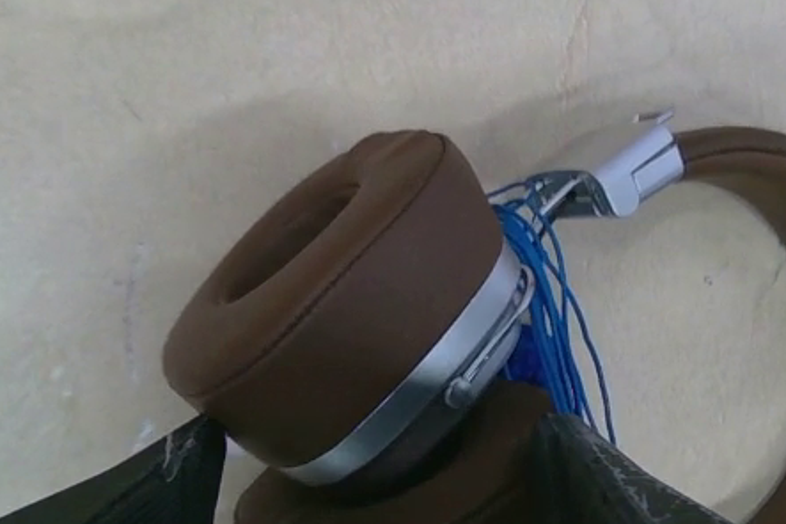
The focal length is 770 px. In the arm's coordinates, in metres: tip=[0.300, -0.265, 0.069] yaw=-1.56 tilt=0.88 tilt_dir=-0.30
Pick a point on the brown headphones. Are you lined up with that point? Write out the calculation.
Brown headphones: at (346, 329)
Spot straight below the gripper: (393, 431)
Error right in the picture ~ -0.013 m
Error up in the picture ~ 0.020 m
Picture right, in the arm's axes = (cos(yaw), sin(yaw)) = (cos(-1.56), sin(-1.56)) = (0.011, -1.000)
Picture up, in the arm's axes = (-sin(yaw), cos(yaw)) = (1.000, 0.011)
Move = error right * picture right + error up * picture up = -0.013 * (0.011, -1.000) + 0.020 * (1.000, 0.011) = (0.020, 0.013) m
Target = tip + move = (0.300, -0.265) + (0.020, 0.013) = (0.320, -0.252) m
Distance to move = sqrt(0.020**2 + 0.013**2) = 0.024 m
Lined up (within 0.02 m)? 0.024 >= 0.02, so no
